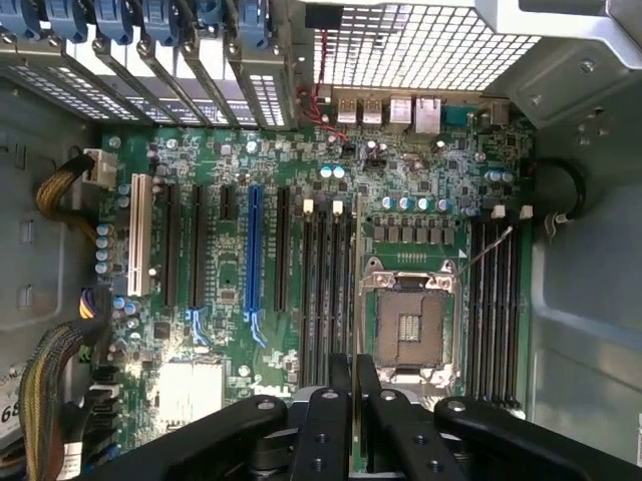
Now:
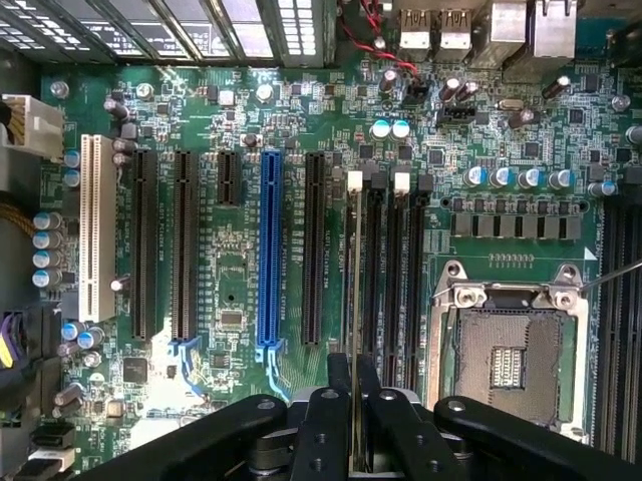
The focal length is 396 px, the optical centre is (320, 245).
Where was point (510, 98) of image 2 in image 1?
[410, 153]
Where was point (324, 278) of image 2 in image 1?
[289, 268]
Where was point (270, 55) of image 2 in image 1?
[254, 123]
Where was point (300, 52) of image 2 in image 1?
[274, 123]
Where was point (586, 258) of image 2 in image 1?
[460, 256]
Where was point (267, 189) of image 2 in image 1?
[252, 210]
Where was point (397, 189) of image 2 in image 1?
[335, 211]
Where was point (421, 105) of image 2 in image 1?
[354, 156]
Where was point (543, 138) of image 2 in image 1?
[432, 178]
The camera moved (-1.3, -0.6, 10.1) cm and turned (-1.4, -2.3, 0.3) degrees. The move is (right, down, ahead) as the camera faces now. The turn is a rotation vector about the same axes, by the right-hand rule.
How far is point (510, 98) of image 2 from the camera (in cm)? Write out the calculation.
Same point in image 1: (410, 153)
Lens distortion: small
Corrected for the turn = (410, 153) rotated by (1.4, 2.3, -0.3) degrees = (427, 141)
Parallax in x = 427 - 510 = -83 px
Pixels from centre = 427 - 320 = 107 px
Depth = (focal length * move right - pixels from centre * move ahead) / parallax = (396 * (-1.3) - 107 * 10.1) / (-83) = (-514.8 - 1080.7) / (-83) = -1595.5 / (-83) = 19.2 cm
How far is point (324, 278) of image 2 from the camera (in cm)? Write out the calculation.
Same point in image 1: (289, 268)
Lens distortion: small
Corrected for the turn = (289, 268) rotated by (1.4, 2.3, -0.3) degrees = (305, 258)
Parallax in y = 258 - 278 = -20 px
Pixels from centre = 258 - 245 = 13 px
Depth = (focal length * move down - pixels from centre * move ahead) / parallax = (396 * (-0.6) - 13 * 10.1) / (-20) = (-237.6 - 131.3) / (-20) = -368.9 / (-20) = 18.4 cm
